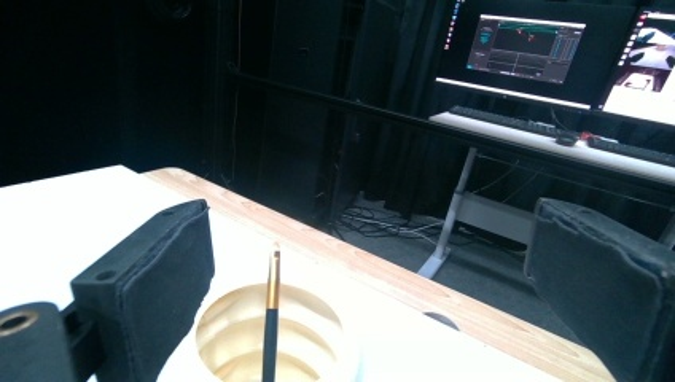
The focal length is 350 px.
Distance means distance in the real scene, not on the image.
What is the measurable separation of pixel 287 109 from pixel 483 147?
0.89m

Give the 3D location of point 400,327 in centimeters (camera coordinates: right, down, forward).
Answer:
(6.4, 13.6, 34.5)

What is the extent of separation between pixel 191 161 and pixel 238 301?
1475 millimetres

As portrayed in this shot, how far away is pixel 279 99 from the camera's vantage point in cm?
154.5

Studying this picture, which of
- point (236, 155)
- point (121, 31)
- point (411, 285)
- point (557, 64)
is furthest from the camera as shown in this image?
point (236, 155)

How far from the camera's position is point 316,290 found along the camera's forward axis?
0.22 m

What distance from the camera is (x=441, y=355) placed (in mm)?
320

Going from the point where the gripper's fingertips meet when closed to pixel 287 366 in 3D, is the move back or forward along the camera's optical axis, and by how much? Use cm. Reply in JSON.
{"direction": "forward", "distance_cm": 13.6}

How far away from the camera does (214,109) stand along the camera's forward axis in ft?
4.61

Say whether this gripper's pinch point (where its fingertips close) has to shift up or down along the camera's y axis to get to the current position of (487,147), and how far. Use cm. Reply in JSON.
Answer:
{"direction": "up", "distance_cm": 13.2}

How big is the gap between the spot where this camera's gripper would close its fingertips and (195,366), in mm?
113

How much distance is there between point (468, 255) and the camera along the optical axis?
187.0cm

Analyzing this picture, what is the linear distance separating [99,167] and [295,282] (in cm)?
130.8

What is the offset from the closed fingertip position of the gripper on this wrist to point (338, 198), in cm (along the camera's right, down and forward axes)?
(-0.1, 3.2, 171.1)

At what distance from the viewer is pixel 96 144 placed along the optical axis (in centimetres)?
119.6

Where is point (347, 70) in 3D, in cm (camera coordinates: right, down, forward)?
(5.2, -57.0, 164.1)

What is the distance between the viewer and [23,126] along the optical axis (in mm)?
1000

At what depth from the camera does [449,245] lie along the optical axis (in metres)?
1.93

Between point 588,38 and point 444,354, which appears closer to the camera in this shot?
point 444,354

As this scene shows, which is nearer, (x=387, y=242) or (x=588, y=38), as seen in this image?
(x=588, y=38)

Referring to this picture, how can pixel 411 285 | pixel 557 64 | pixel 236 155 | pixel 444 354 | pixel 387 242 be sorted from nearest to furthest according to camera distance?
pixel 444 354 < pixel 411 285 < pixel 557 64 < pixel 236 155 < pixel 387 242

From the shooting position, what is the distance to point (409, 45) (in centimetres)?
196.3

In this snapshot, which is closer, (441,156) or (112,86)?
(112,86)

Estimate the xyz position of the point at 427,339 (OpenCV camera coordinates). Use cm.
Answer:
(8.8, 14.5, 33.5)

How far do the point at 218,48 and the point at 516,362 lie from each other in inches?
53.46

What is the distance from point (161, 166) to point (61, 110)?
1.372 ft

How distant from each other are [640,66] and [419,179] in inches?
44.14
